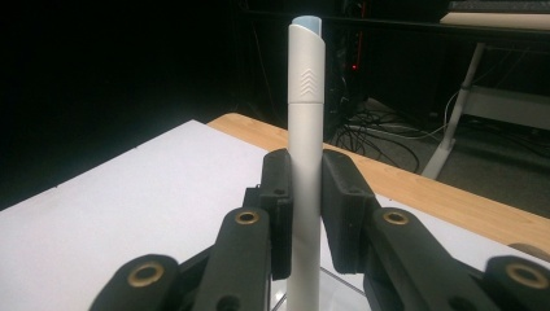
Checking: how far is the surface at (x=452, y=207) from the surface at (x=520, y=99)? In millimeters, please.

1261

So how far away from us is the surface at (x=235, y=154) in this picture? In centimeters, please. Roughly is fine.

46

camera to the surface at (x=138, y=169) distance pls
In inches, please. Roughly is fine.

17

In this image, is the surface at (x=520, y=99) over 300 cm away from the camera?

nope

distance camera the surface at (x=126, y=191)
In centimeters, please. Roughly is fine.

39

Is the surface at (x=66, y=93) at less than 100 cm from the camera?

yep

